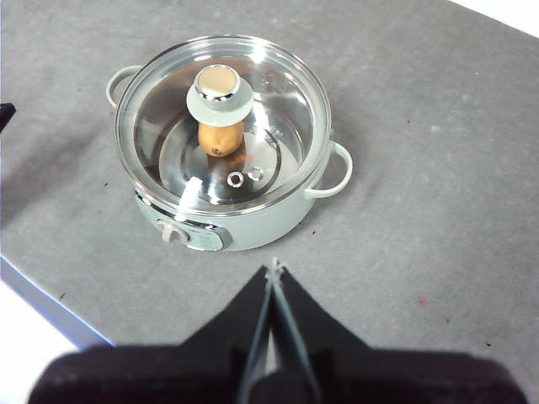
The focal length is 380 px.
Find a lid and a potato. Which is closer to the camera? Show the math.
Lid: at (224, 119), depth ≈ 38.8 cm
Potato: at (221, 139), depth ≈ 44.1 cm
Compare the depths: 38.8 < 44.1
Answer: lid
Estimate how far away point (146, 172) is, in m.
0.409
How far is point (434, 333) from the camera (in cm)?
46.5
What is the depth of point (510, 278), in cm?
49.4
